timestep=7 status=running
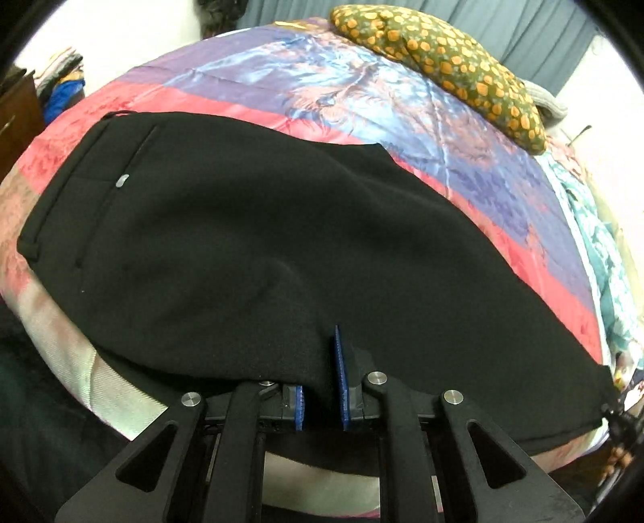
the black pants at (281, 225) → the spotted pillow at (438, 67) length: 90.8 cm
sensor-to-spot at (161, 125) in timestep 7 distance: 15.3 cm
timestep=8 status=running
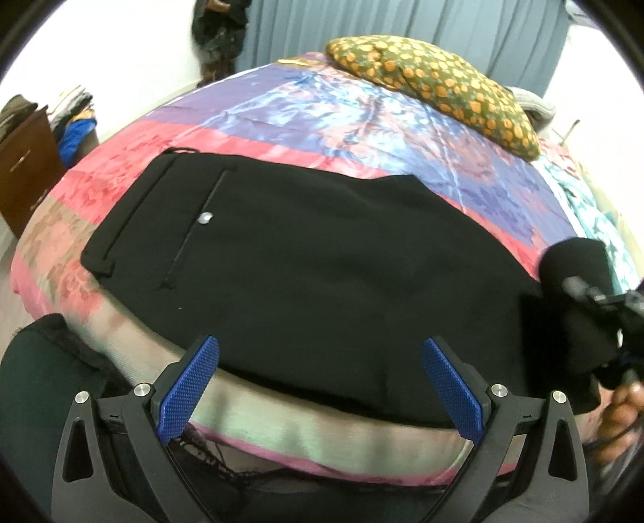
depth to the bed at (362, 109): 51.2 cm
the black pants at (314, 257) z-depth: 19.8 cm
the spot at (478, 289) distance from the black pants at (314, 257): 17.0 cm
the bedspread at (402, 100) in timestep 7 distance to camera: 40.9 cm
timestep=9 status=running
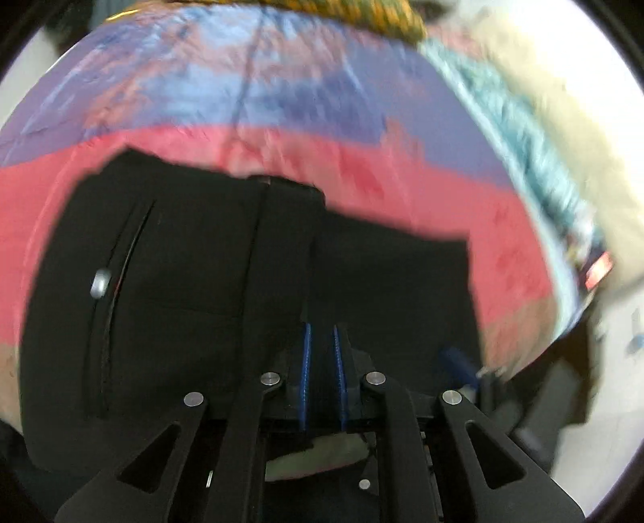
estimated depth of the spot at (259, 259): 11.6 cm
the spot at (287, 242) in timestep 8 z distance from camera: 19.5 cm
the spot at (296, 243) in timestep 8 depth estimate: 19.8 cm
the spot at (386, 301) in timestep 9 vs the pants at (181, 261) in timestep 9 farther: the spot at (386, 301) in timestep 9
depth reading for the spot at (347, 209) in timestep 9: 23.6 cm
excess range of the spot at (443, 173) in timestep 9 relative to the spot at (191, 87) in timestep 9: 9.1 cm
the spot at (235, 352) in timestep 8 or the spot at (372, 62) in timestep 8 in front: the spot at (235, 352) in timestep 8
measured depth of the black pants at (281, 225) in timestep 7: 16.0 cm
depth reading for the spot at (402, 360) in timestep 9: 17.9 cm
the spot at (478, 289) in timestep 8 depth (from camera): 21.5 cm
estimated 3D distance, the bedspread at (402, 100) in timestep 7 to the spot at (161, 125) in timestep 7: 45.7 cm
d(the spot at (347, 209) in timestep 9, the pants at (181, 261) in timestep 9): 16.6 cm
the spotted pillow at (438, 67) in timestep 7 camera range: 58.6 cm
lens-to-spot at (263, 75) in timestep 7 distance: 31.7 cm
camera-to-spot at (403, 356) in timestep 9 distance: 18.0 cm
